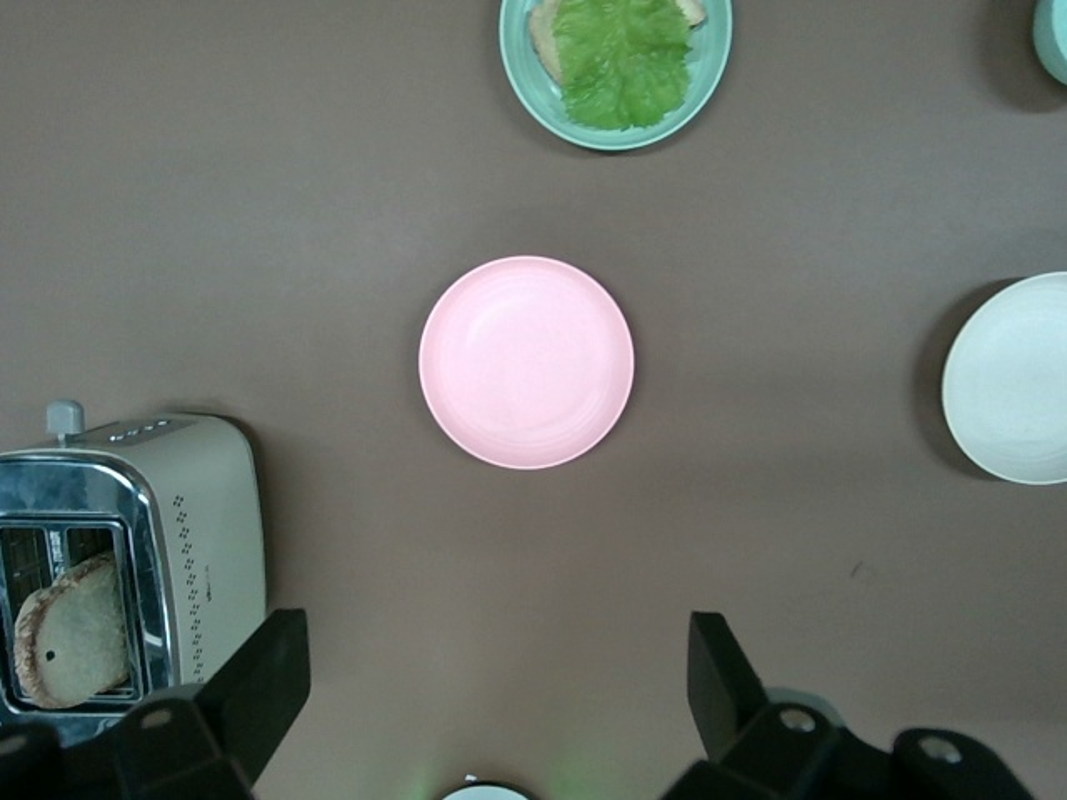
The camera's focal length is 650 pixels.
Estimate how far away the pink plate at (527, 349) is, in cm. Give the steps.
True size: about 19.6 cm
Edge pixels: (526, 257), (526, 469)
Size in pixels = 469 - 257 = 212 px
Depth = focal length * true size / size in pixels = 650 * 19.6 / 212 = 60.1 cm
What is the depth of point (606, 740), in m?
0.68
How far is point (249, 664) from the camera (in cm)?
12.6
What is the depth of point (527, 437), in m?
0.62
